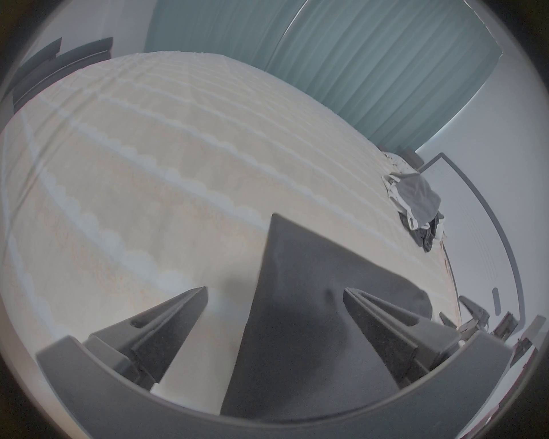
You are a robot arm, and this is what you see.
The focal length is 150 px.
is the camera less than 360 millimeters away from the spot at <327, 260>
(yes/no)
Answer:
Yes
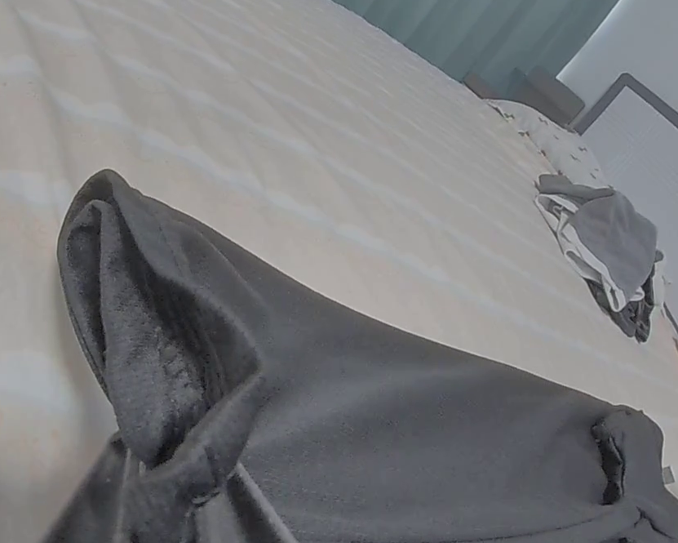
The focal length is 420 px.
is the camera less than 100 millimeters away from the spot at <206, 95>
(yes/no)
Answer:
No
